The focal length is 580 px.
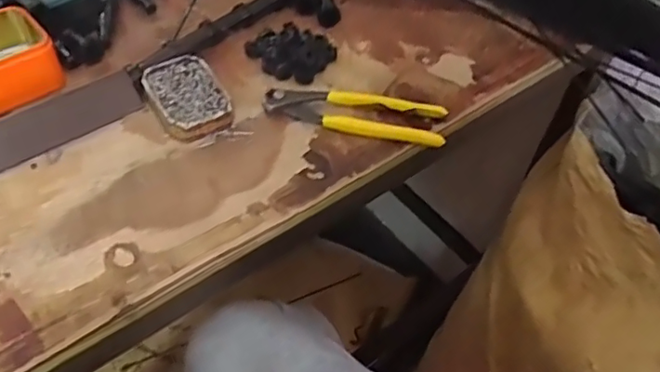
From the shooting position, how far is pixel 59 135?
497 mm

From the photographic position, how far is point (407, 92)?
0.550 meters

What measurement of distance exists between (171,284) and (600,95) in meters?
0.505

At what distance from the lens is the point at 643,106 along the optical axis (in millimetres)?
593

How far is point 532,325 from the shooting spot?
2.134 ft

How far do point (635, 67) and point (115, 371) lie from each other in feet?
3.200

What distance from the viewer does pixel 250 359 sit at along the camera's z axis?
44.8 centimetres

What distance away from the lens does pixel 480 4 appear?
62.0 centimetres

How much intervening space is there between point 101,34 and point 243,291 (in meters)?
0.690

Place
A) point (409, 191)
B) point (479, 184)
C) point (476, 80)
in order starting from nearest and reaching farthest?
1. point (476, 80)
2. point (479, 184)
3. point (409, 191)

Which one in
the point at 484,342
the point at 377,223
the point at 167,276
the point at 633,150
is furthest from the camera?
the point at 377,223

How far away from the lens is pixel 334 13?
603mm

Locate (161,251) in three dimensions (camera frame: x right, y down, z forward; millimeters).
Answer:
(-125, 49, 427)

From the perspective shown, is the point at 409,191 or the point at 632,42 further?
the point at 409,191

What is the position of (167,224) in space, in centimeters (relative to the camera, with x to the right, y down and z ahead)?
(-12.4, 3.0, 44.2)

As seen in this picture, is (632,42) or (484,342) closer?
(632,42)

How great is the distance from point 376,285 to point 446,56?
2.171 feet

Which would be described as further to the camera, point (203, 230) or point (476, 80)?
point (476, 80)

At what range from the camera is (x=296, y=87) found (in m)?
0.544

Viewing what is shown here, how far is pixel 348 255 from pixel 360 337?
16.1 centimetres

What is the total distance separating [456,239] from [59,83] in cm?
77.7

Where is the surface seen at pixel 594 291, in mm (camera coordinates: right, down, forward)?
(279, 111, 607)

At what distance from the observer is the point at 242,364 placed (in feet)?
1.468
